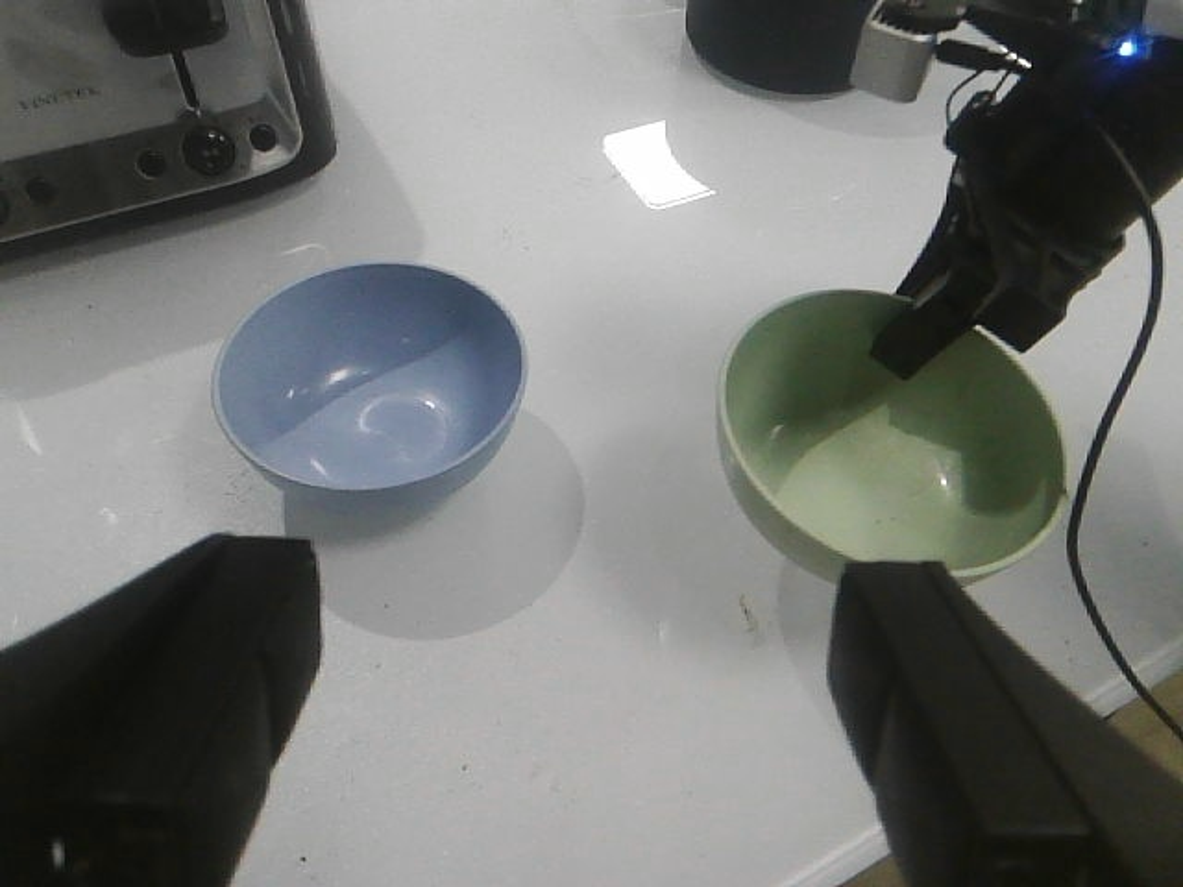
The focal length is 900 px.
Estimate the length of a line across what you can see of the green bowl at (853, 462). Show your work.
True size ~ 13.3 cm
Edge pixels: (719, 435), (1060, 435)
Apparent size = 1060 - 719 = 341 px
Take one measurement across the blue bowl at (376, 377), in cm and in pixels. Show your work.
True size ~ 13.3 cm
Edge pixels: (216, 368), (522, 389)
Apparent size = sqrt((522 - 216)**2 + (389 - 368)**2) = 307 px
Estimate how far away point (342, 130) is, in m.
0.61
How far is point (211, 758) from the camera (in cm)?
7.6
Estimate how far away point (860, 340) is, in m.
0.40
